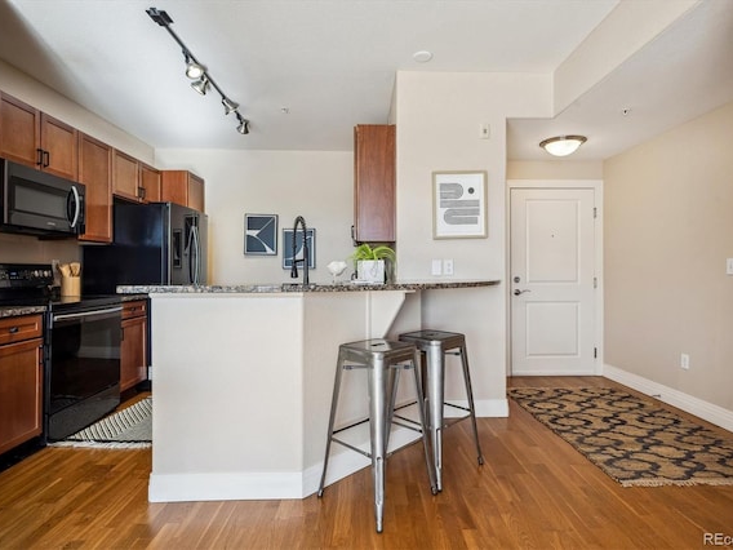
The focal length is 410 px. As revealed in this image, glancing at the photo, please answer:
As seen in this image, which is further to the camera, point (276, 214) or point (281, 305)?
point (276, 214)

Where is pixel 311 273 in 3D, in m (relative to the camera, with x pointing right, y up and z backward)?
(-0.67, 0.02, -4.99)

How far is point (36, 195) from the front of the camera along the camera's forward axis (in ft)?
9.14

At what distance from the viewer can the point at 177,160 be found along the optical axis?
16.0 feet

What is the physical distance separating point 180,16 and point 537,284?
381 cm

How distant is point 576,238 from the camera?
4274 mm

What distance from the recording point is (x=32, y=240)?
3275mm

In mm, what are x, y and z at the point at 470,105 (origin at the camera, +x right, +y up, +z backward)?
(796, 1297, -3096)

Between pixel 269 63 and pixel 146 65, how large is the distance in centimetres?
86

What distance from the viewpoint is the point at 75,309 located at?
2.78 meters

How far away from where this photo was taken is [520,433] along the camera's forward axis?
2.75m

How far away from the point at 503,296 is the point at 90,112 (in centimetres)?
398

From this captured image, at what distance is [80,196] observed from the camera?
3226 mm

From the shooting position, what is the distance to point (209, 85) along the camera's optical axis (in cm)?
309

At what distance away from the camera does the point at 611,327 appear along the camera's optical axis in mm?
4170

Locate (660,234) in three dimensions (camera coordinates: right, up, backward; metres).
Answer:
(2.56, 0.35, -3.49)

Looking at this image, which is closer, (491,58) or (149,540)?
(149,540)

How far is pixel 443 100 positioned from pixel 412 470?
2.57 meters

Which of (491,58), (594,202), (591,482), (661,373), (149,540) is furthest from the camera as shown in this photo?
(594,202)

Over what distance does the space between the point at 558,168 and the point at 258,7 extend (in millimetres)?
3312

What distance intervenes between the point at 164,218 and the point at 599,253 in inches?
172

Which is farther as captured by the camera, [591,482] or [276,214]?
[276,214]

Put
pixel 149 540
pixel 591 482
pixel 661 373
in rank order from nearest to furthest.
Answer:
pixel 149 540 < pixel 591 482 < pixel 661 373
